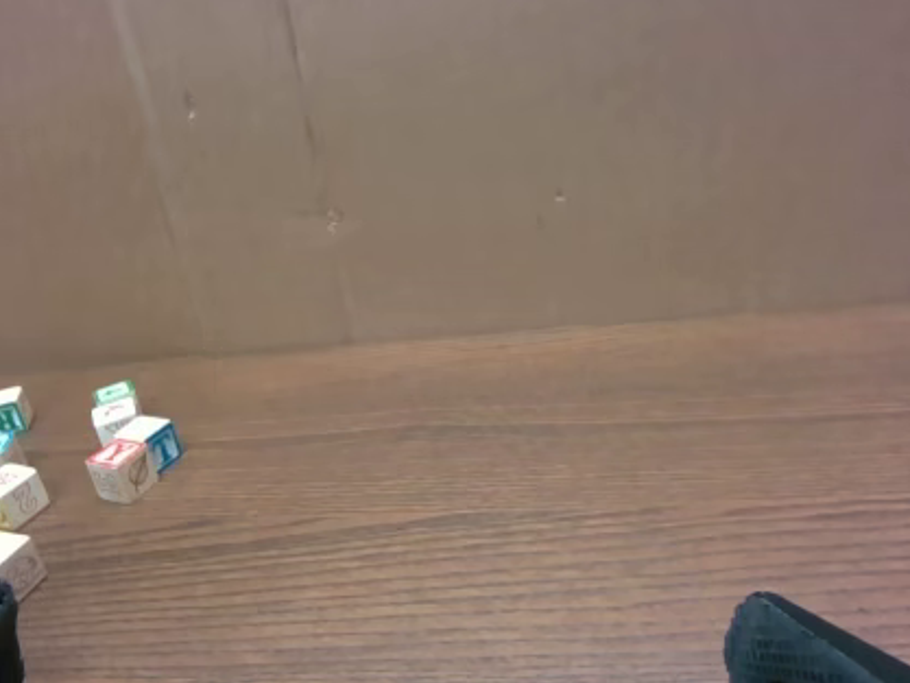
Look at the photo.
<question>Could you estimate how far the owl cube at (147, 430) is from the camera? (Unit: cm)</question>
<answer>49.4 centimetres</answer>
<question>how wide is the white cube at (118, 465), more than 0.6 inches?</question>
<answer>yes</answer>
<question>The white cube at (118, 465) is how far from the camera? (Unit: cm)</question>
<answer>46.1 centimetres</answer>
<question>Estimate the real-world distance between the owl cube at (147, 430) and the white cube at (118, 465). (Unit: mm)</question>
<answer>39 millimetres</answer>
